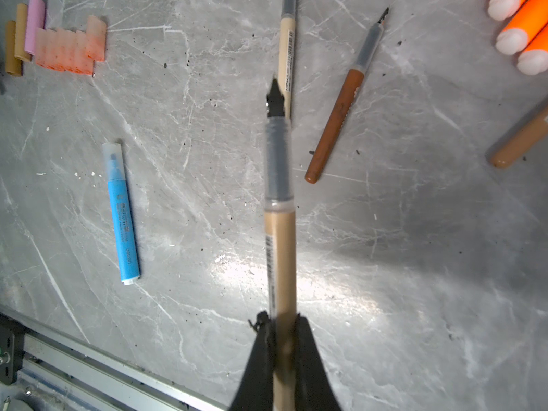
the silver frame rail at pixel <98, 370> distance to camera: 26.3 cm
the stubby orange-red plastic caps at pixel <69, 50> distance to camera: 24.4 cm
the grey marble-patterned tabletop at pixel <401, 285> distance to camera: 16.4 cm
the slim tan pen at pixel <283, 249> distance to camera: 7.7 cm
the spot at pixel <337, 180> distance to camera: 17.5 cm
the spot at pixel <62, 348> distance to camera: 28.5 cm
